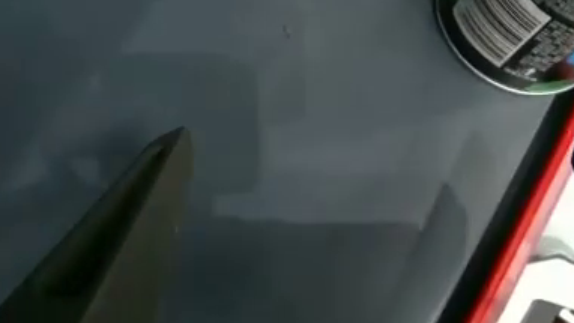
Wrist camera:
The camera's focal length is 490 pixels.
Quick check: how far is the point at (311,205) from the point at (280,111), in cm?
3.3 centimeters
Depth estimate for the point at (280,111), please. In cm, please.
16.6 centimeters
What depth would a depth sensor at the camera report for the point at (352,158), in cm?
16.1 centimeters
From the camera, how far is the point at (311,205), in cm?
15.8 centimeters
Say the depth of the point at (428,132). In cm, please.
16.2 centimeters
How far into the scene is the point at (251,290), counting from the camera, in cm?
15.3 centimeters
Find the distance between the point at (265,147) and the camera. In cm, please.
16.3 centimeters
